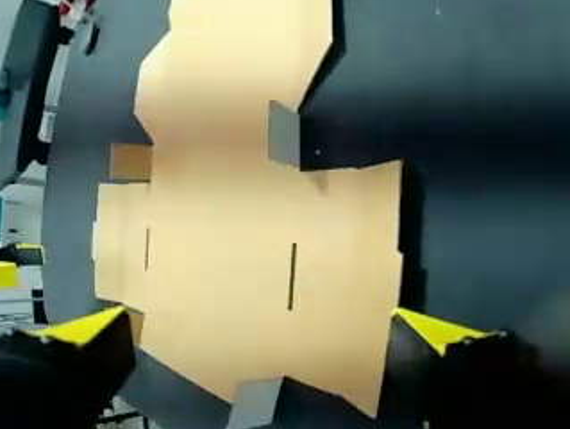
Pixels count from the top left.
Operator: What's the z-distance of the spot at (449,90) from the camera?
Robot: about 18.3 centimetres
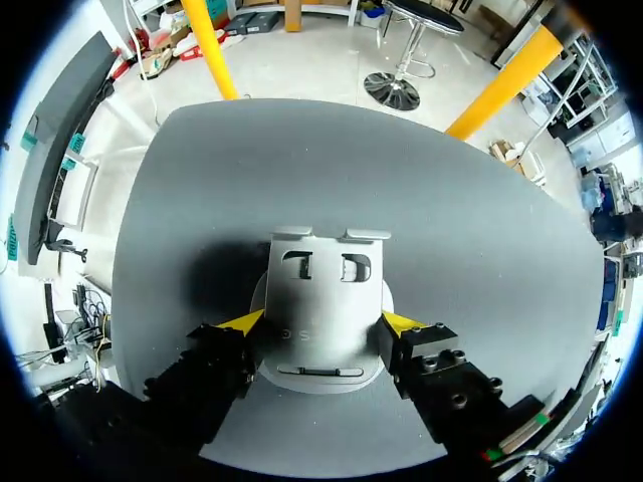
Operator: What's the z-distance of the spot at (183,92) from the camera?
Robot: about 101.9 centimetres
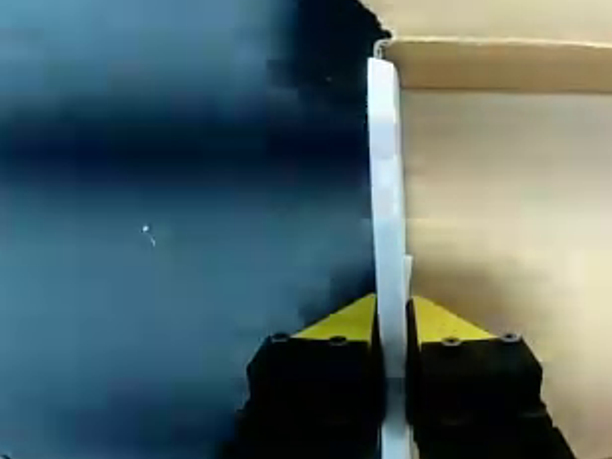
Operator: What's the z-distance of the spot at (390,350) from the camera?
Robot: about 9.5 centimetres
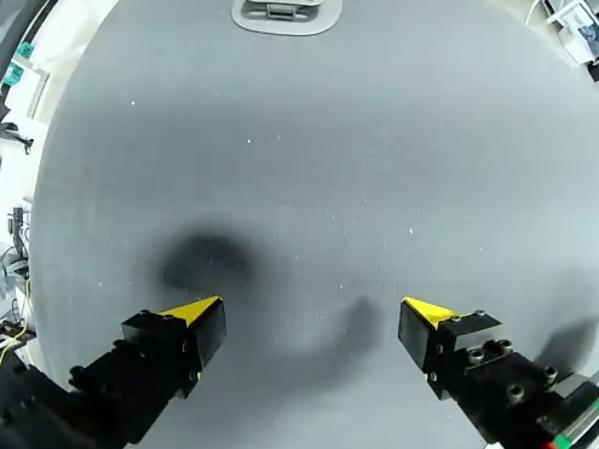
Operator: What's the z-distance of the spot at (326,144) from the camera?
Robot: about 14.3 centimetres
